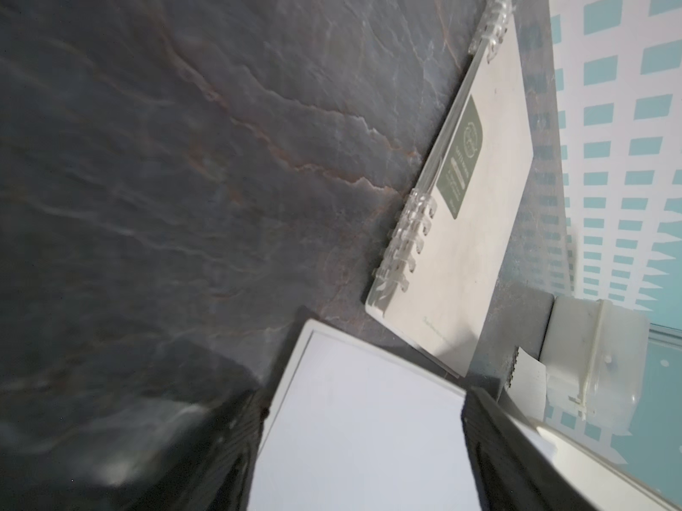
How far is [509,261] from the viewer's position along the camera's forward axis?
28.5cm

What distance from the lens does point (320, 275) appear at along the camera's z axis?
0.370ft

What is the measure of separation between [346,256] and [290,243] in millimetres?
29

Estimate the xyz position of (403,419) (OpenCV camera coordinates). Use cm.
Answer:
(3.6, 8.6, 16.2)

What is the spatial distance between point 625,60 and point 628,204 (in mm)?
249

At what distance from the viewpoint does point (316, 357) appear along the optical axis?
0.12 meters

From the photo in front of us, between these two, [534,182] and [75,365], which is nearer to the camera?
[75,365]

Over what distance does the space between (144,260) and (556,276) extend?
2.021 feet

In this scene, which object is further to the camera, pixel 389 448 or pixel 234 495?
pixel 389 448

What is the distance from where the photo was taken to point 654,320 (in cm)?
67.5

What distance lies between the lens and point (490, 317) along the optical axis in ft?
0.88

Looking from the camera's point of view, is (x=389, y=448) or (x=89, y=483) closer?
(x=89, y=483)

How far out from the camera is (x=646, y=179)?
39.5cm

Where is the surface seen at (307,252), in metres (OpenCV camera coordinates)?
(-0.012, -0.001, 0.106)

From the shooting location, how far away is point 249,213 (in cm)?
8.9

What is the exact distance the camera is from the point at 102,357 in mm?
71

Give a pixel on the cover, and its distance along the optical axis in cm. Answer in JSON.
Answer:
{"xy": [363, 420], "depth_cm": 14.0}
